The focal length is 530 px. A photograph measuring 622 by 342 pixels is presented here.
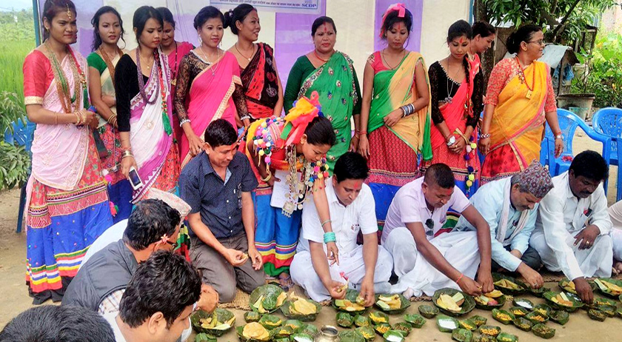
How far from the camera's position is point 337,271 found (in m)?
3.64

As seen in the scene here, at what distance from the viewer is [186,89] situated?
3941mm

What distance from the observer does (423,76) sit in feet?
13.9

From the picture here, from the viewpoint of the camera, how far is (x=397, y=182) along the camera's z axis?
4.36 m

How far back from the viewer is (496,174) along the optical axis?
4.50 m

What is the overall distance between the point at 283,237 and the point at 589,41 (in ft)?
33.2

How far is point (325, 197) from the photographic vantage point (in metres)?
3.64

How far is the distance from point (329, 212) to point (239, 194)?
0.64m

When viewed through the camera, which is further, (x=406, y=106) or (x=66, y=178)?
(x=406, y=106)

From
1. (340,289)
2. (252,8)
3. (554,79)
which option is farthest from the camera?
(554,79)

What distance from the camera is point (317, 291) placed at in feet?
11.7

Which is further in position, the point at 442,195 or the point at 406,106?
the point at 406,106

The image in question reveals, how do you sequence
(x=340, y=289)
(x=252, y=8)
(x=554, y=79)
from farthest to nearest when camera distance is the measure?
1. (x=554, y=79)
2. (x=252, y=8)
3. (x=340, y=289)

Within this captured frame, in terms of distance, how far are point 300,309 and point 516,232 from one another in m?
1.82

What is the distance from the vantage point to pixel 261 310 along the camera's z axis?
11.0 ft

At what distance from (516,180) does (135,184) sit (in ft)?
8.89

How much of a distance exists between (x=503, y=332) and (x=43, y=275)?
115 inches

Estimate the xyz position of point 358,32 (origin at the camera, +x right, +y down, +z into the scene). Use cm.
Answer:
(45, -132, 511)

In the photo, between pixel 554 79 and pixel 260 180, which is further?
pixel 554 79

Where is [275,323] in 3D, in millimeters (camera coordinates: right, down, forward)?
(-207, 883, 3082)

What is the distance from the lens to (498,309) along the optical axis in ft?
11.4

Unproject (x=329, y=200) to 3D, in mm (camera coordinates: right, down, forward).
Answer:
(126, 202, 3695)

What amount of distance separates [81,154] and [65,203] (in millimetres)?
332
